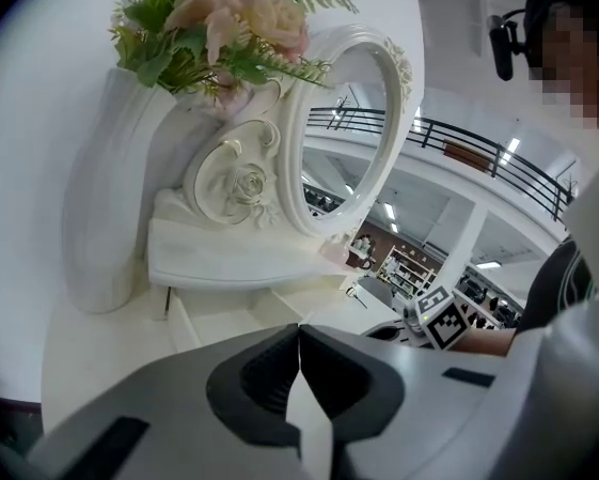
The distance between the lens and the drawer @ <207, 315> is 0.19 m.
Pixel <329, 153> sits 3.35 m from the camera.
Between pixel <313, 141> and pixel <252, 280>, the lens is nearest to pixel <252, 280>.
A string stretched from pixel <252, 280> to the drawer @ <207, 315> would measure 0.09 m.
